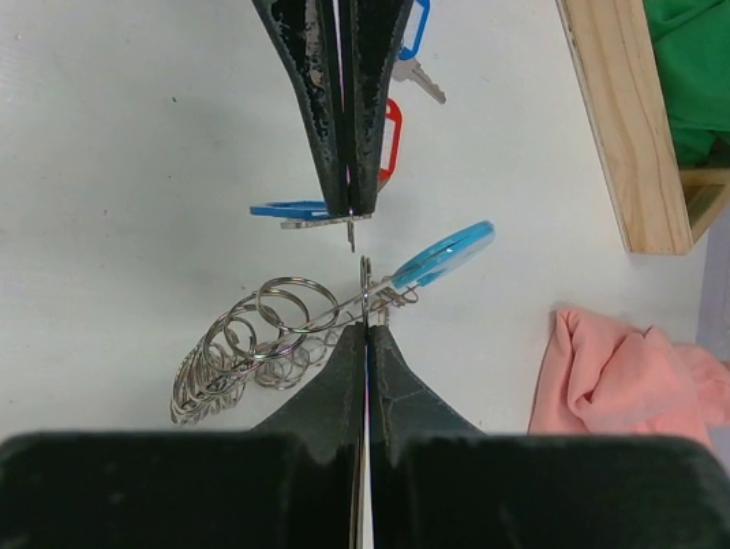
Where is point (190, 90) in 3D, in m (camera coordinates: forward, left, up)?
(0.243, 0.080, 0.084)

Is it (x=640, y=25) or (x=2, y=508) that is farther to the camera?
(x=640, y=25)

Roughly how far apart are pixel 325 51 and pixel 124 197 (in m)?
0.17

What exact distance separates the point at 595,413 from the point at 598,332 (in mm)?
61

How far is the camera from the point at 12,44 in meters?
0.20

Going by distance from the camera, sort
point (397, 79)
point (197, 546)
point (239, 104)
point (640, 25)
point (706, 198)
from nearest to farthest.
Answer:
point (197, 546)
point (239, 104)
point (397, 79)
point (640, 25)
point (706, 198)

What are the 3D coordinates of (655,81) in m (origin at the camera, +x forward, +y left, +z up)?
(0.376, -0.209, 0.139)

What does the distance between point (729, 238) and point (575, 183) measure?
0.27 meters

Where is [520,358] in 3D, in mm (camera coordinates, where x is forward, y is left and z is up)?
(394, -116, -62)

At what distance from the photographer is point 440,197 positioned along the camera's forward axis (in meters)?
0.34

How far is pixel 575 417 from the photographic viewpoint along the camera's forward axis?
15.51 inches

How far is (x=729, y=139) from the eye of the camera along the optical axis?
39.4cm

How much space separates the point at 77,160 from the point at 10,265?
0.161ft

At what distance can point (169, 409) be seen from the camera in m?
0.25

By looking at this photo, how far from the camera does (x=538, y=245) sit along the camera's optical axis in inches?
15.56

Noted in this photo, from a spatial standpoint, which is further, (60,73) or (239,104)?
(239,104)

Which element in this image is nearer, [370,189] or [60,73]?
[370,189]

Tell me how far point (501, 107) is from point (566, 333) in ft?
0.57

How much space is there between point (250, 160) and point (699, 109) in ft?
1.06

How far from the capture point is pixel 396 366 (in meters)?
0.11

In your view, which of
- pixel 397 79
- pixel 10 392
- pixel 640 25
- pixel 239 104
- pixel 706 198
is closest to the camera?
pixel 10 392

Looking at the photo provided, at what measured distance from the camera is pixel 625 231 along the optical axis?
45.6 centimetres

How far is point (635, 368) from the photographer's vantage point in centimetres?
38.2
